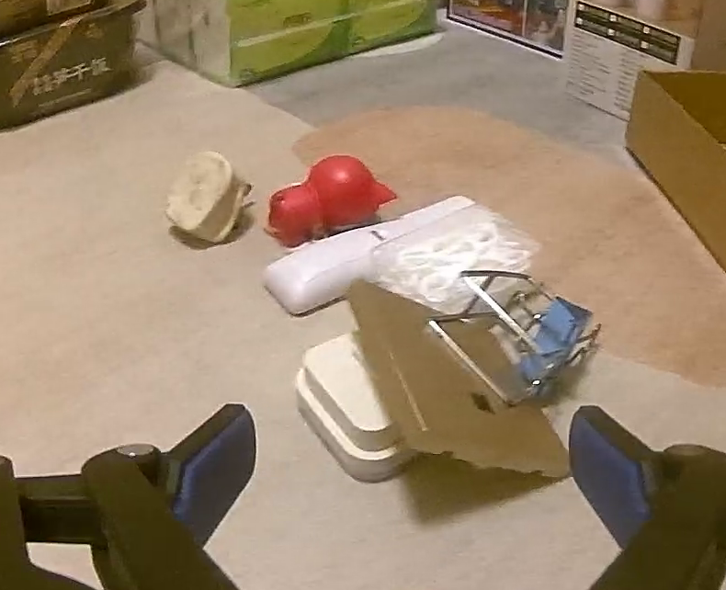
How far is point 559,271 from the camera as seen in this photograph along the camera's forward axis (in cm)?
38.0

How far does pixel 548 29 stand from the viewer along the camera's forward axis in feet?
2.131

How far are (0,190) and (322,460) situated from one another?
1.116 feet

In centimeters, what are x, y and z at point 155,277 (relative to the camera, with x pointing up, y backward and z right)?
(0.9, -37.8, -11.8)

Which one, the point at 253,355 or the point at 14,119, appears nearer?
the point at 253,355

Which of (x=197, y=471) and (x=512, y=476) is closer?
(x=197, y=471)

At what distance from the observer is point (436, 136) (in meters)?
0.508

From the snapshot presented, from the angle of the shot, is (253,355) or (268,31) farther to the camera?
(268,31)

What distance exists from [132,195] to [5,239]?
9.4 cm

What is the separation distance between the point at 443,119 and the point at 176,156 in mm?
210

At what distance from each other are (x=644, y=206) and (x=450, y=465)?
255 mm

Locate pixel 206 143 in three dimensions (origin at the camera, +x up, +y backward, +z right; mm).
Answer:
(113, -503, -120)

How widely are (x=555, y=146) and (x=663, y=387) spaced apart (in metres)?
0.248

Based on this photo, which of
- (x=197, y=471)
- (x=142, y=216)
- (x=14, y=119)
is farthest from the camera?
(x=14, y=119)

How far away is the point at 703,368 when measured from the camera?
12.44 inches

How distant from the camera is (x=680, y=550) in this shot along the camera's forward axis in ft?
0.229

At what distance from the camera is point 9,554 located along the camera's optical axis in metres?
0.069

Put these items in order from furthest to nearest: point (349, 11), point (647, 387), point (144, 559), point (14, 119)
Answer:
point (349, 11), point (14, 119), point (647, 387), point (144, 559)

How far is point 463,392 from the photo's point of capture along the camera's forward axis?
263 mm

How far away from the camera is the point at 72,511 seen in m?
0.089

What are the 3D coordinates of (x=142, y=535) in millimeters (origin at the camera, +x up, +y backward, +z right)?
(-29, -77, -27)

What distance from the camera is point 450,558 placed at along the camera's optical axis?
24.5 centimetres

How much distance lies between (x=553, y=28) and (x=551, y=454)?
1.700 feet
